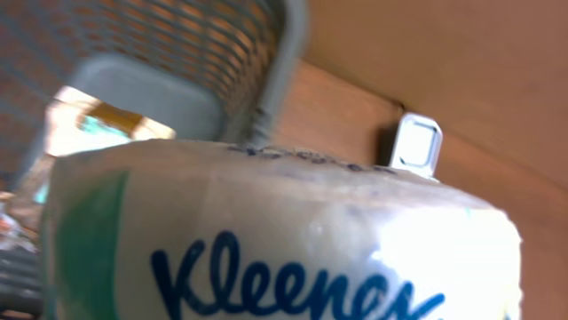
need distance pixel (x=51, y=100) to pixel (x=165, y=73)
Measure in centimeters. 15.7 cm
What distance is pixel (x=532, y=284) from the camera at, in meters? 0.652 m
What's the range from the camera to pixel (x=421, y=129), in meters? 0.532 m
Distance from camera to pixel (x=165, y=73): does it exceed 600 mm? no
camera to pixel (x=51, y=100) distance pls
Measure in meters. 0.394 m
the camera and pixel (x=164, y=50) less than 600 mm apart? yes
